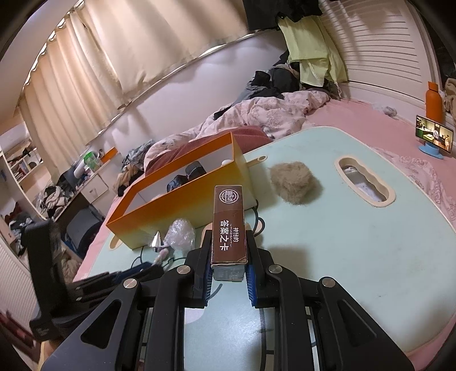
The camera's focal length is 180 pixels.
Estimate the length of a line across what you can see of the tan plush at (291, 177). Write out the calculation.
Actual span: about 4.6 cm
Endpoints: (290, 162), (295, 204)
Span in the image = sqrt((295 - 290)^2 + (204 - 162)^2) = 42 px
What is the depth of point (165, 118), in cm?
131.3
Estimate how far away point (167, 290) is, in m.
0.060
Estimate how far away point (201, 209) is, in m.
0.212
